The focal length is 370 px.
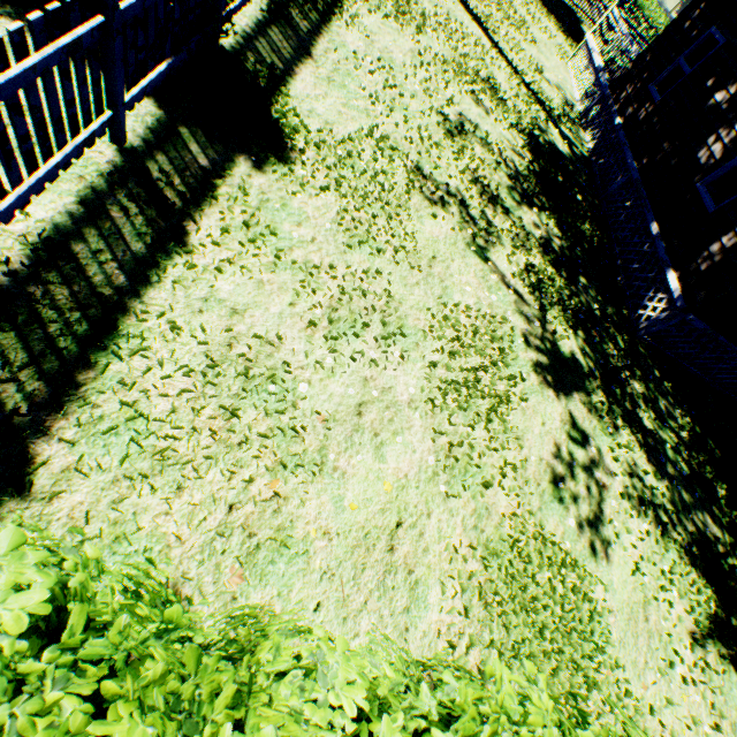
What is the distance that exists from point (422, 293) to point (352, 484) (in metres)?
2.95

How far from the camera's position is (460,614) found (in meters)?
3.66

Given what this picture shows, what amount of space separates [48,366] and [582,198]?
38.7 ft

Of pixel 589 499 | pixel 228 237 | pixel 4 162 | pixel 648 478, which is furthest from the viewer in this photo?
pixel 648 478

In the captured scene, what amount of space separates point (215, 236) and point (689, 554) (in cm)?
821

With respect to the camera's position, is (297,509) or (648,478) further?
(648,478)

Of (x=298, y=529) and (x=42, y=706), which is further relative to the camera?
(x=298, y=529)

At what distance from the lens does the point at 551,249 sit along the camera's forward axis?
7.95 m

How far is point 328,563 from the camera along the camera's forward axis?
3287mm

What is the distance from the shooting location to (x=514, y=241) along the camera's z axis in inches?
288

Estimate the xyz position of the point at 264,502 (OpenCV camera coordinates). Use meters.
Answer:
(-0.91, 1.18, 3.23)

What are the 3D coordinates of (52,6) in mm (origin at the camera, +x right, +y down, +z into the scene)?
(-2180, -2497, 2541)

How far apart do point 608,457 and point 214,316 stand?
243 inches

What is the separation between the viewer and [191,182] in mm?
4211

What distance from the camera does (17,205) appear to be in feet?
9.64

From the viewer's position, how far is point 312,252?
466cm

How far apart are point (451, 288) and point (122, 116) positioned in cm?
447

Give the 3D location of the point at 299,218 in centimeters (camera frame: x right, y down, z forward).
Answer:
(-89, -195, 479)

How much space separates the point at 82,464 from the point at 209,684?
2385 mm

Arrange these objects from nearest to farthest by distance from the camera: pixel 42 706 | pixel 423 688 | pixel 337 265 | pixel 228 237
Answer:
pixel 42 706
pixel 423 688
pixel 228 237
pixel 337 265

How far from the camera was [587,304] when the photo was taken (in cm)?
774

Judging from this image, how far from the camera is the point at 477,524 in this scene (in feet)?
13.8

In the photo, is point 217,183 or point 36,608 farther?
point 217,183
